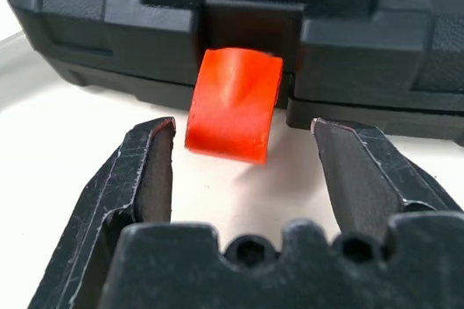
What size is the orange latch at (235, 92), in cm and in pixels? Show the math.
Physical size ≈ 3.8 cm
Endpoints: (223, 158), (244, 49)
Size in pixels = √((244 - 223)² + (158 - 49)²) = 111 px
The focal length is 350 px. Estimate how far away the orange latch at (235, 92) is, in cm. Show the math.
Distance from the camera = focal length · physical size / size in pixels = 350 · 3.8 / 111 = 12.0 cm
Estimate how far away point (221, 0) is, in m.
0.119
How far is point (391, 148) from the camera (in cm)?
7.7
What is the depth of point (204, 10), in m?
0.122
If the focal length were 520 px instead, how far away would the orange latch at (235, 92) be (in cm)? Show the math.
Distance from the camera = focal length · physical size / size in pixels = 520 · 3.8 / 111 = 17.8 cm
